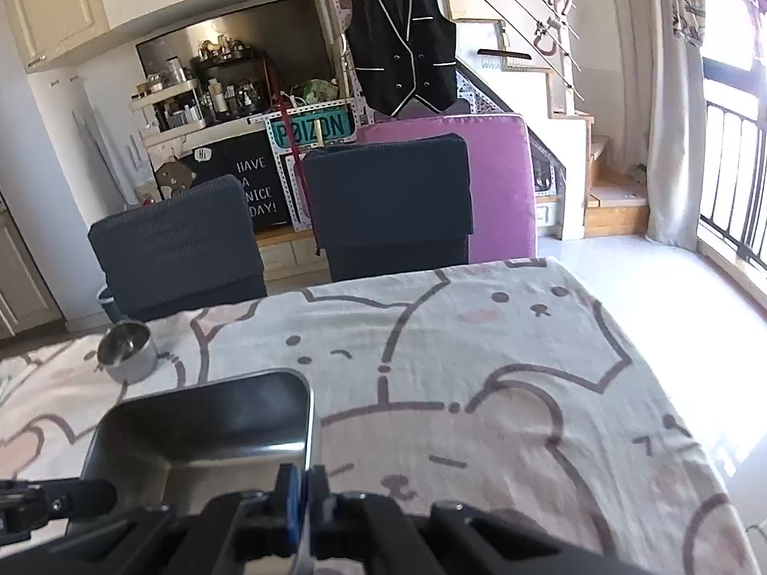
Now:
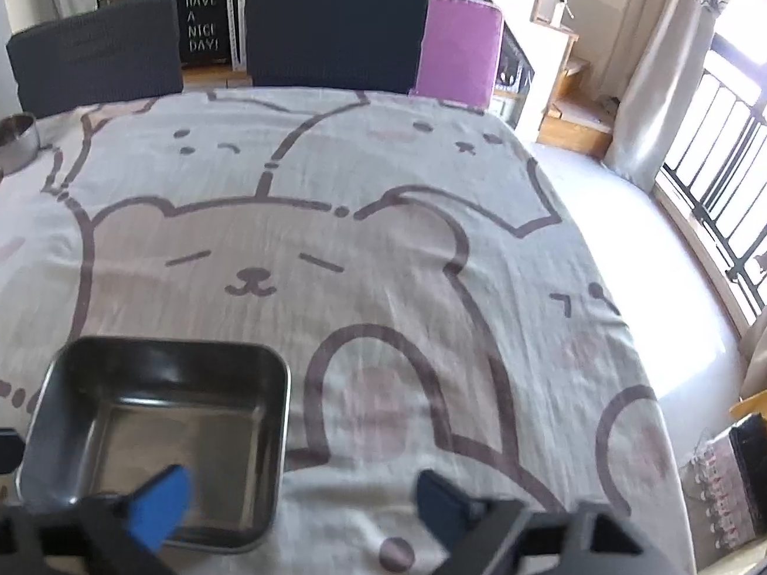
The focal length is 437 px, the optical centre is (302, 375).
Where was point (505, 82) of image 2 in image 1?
[543, 187]
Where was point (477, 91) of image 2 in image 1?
[522, 207]
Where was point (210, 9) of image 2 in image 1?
[261, 172]
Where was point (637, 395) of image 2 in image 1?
[714, 504]
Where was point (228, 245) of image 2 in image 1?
[367, 457]
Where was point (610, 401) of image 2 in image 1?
[691, 518]
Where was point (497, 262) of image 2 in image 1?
[587, 424]
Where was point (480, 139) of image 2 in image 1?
[550, 296]
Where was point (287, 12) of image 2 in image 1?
[345, 182]
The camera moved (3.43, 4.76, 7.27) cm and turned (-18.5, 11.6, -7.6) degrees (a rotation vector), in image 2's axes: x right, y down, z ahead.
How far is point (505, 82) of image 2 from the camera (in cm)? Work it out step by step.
In image 1: (543, 187)
Lens distortion: too large to triangulate
Depth by eye: about 159.6 cm
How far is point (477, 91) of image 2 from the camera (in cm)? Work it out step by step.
In image 1: (522, 207)
Lens distortion: too large to triangulate
Depth by eye: about 143.1 cm
